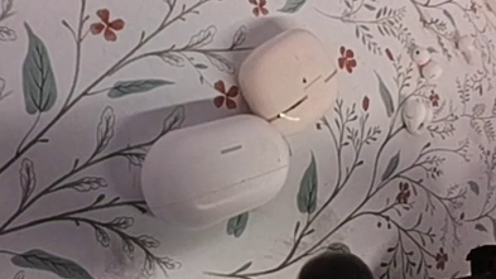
**Question:** would the charging case at (208, 172) be more than 0.092 m across
**Answer:** nope

**Question:** What's the depth to the charging case at (208, 172)? Reply in plain English.
**Answer:** The charging case at (208, 172) sits about 0.159 m away.

